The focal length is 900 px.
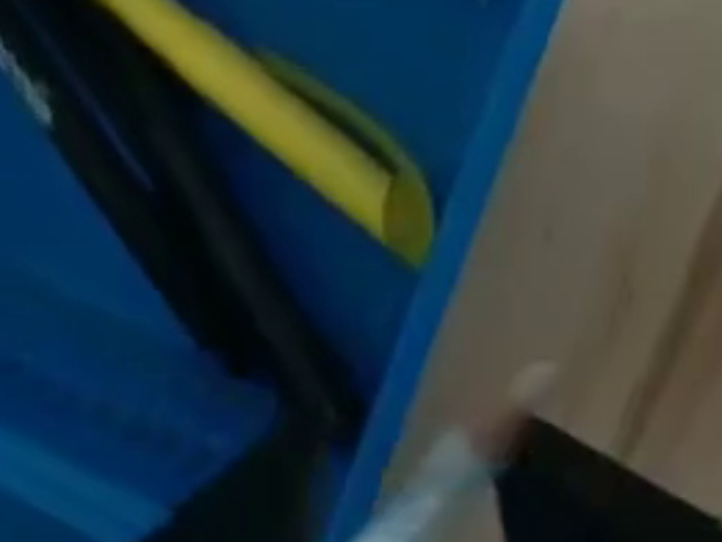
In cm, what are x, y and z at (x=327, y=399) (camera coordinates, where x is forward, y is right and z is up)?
(16.5, -0.6, -2.4)

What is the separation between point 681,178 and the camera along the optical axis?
0.170 m

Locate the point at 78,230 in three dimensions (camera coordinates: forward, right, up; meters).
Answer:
(0.202, -0.064, 0.009)

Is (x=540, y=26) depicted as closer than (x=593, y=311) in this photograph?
Yes

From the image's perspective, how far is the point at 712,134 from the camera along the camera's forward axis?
0.168 m

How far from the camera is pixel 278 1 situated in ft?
0.607

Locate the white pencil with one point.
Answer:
[421, 521]

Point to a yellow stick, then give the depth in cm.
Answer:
[186,56], 16.9 cm

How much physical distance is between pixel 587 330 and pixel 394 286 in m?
0.039

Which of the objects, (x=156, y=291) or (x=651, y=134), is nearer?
(x=651, y=134)

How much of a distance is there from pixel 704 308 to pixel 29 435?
0.125m

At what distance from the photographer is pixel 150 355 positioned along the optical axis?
0.190 m

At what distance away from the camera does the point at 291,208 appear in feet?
0.607

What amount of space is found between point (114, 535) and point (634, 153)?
11.6 centimetres

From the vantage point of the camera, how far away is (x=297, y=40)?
0.185 meters

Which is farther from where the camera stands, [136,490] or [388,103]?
[388,103]

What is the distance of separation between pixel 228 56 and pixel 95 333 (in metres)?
0.068

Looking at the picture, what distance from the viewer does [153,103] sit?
0.579 ft

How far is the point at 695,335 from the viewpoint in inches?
6.76
